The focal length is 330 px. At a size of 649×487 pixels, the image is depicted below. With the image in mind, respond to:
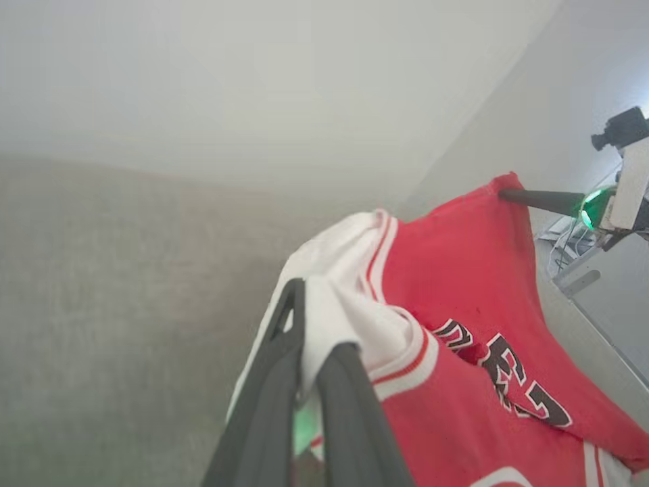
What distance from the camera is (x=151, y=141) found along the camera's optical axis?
0.46m

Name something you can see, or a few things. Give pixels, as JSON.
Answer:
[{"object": "garment", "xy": [460, 270]}]

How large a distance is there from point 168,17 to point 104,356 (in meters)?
0.38

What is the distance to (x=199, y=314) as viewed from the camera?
0.20m

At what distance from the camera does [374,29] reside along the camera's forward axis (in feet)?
1.58

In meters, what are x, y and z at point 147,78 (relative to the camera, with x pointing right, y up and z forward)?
(-0.219, 0.205, 0.405)

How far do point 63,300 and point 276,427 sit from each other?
0.17 meters

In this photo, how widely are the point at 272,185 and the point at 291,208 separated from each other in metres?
0.27

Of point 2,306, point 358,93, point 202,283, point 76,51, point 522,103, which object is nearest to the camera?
point 2,306

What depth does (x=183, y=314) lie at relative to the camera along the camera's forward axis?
0.654 feet

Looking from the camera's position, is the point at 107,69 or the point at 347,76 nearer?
the point at 107,69

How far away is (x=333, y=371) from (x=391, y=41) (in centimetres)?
55.5

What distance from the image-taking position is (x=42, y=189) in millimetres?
220

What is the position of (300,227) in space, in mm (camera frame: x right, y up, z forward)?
(-24, 16, 336)

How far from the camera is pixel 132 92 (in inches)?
16.06

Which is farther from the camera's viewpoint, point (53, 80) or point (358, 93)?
point (358, 93)

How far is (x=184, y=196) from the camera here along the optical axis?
0.29 meters

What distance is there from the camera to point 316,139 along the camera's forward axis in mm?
578
